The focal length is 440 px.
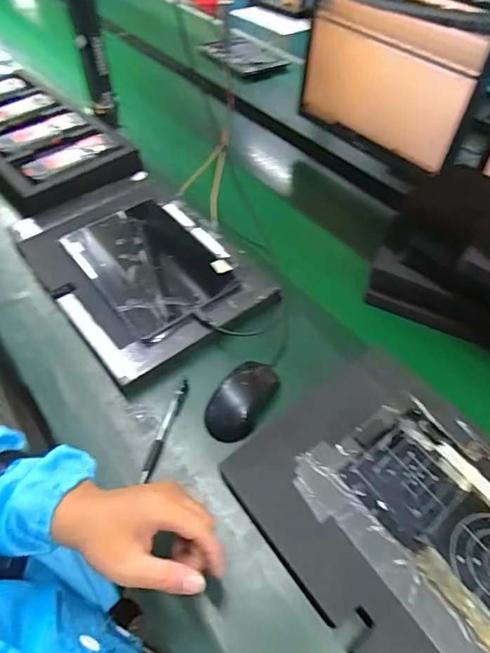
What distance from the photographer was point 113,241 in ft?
2.195

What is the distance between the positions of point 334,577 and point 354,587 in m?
0.020

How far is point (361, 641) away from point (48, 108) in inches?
38.51

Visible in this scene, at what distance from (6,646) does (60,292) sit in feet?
1.465

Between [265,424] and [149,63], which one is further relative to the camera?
[149,63]

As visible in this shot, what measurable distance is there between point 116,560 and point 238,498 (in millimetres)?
148

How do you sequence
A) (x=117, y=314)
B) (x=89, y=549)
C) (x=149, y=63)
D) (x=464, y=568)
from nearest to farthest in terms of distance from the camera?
(x=89, y=549) → (x=464, y=568) → (x=117, y=314) → (x=149, y=63)

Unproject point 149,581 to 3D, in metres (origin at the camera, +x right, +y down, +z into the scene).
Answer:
(-0.073, 0.197, 0.350)

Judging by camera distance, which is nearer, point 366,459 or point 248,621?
point 248,621

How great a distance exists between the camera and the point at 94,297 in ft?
2.027

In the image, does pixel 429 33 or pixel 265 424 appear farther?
pixel 429 33

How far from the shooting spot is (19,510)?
379mm

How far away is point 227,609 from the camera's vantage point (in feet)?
1.408

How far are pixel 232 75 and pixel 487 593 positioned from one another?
47.06 inches

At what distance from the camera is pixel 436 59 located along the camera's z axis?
0.650 meters

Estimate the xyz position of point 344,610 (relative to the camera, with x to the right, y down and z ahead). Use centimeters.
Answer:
(9.2, 26.1, 41.2)

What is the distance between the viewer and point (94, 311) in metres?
0.606

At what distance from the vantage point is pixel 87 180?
2.482ft

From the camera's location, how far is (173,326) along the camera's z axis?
0.580m

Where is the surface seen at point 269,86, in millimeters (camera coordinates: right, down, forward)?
(63, -619, 1101)

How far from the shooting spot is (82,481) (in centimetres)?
41.8

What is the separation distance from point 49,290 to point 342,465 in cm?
46.7

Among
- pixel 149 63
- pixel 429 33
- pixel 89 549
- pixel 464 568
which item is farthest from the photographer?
pixel 149 63
